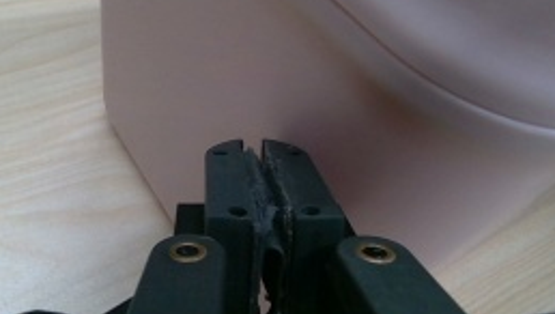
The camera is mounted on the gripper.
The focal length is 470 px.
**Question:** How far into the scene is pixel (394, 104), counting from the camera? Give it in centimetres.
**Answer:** About 7.7 centimeters.

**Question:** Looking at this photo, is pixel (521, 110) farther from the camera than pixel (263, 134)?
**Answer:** No.

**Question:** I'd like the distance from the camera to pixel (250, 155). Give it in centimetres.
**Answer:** About 10.4 centimeters.

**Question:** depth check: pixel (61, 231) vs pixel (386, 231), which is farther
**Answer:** Pixel (61, 231).

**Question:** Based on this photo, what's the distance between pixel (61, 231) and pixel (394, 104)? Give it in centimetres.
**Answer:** About 14.5 centimeters.

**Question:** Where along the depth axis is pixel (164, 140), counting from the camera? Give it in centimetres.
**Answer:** About 17.0 centimeters.

